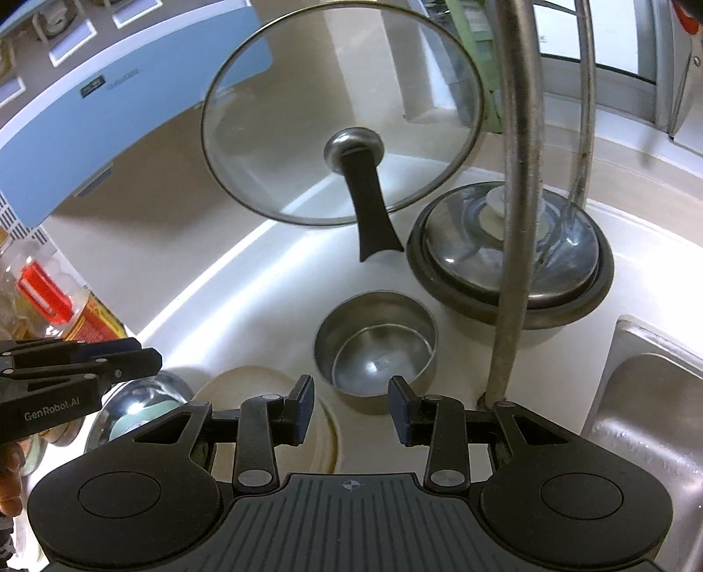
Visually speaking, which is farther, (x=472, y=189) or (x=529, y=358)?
(x=472, y=189)

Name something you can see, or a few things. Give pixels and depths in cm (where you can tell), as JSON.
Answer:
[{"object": "steel dish rack leg", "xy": [514, 198], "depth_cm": 11.5}, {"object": "glass lid", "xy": [343, 115]}, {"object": "steel sink", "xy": [650, 418]}, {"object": "lidded steel pot", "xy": [469, 253], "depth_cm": 25.9}, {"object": "shiny steel bowl", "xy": [140, 409], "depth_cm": 33.8}, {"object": "small steel bowl", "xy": [377, 350], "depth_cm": 33.8}]

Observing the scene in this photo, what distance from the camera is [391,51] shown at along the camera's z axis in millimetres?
357

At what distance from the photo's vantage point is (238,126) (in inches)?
14.31

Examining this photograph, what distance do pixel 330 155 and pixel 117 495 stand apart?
0.34 metres

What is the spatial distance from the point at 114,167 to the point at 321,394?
1.095 feet

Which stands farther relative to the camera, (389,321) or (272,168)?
(272,168)

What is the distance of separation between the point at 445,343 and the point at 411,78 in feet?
1.26

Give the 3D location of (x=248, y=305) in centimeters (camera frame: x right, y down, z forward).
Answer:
(-13.4, 0.0, 43.8)

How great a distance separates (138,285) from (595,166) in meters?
0.57

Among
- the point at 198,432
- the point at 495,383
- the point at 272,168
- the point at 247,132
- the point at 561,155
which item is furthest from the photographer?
the point at 272,168

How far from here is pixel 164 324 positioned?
383mm

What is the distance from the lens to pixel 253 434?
75mm

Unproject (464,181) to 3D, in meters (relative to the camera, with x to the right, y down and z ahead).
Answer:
(0.168, -0.177, 0.433)

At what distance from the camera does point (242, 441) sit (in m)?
0.07

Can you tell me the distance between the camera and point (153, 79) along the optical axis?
0.682ft

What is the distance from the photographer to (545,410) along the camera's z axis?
246 millimetres

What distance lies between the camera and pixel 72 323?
1.082ft
